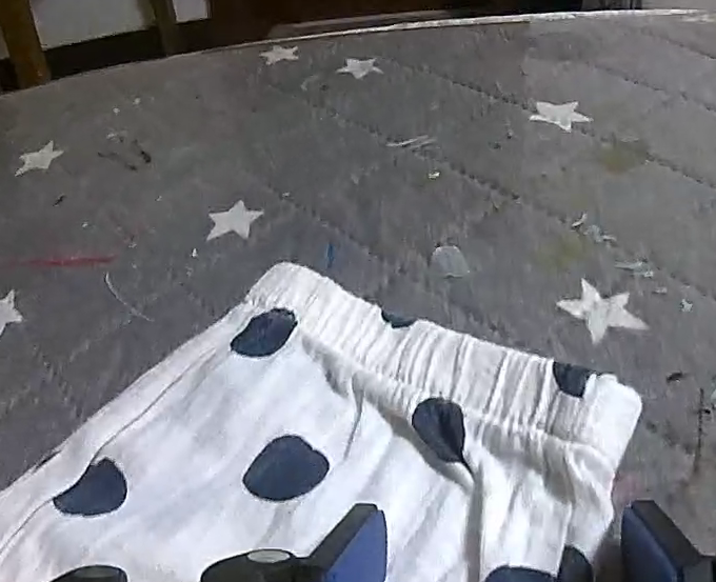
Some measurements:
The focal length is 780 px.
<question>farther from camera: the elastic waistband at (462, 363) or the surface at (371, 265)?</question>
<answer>The surface at (371, 265).</answer>
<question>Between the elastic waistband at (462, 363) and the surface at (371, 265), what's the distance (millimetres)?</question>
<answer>Around 58 mm.</answer>
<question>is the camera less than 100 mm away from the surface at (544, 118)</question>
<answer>No.</answer>
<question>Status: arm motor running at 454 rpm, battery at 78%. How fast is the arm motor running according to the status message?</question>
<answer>The arm motor is running at 454 rpm.</answer>
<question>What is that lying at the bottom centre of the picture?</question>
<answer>White garment with dark spots</answer>
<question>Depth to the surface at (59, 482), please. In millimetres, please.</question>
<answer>Around 198 mm.</answer>
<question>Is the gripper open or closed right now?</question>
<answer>Open</answer>
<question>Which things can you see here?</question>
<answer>Spotted garment, star-patterned grey surface, gripper fingers</answer>
